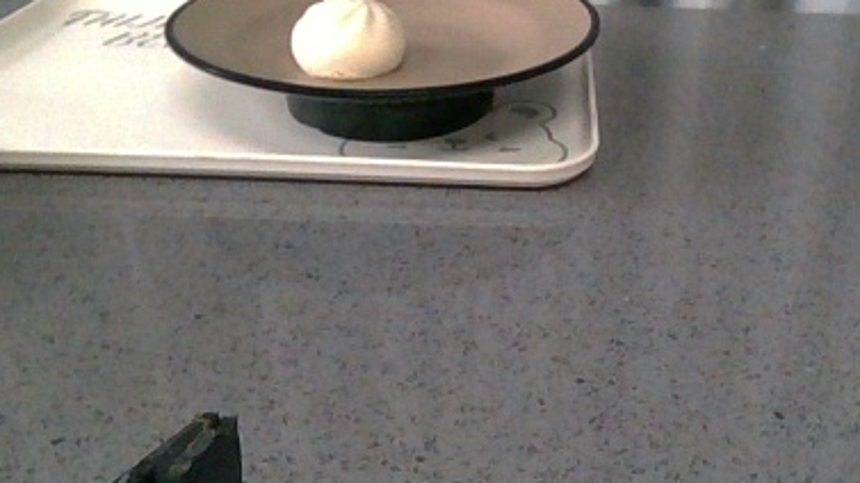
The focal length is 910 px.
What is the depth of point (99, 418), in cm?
28.9
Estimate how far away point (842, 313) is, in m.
0.349
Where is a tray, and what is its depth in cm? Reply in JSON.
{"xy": [71, 85], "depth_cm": 53.3}
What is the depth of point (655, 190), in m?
0.435
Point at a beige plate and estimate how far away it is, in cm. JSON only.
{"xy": [482, 28], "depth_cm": 54.9}
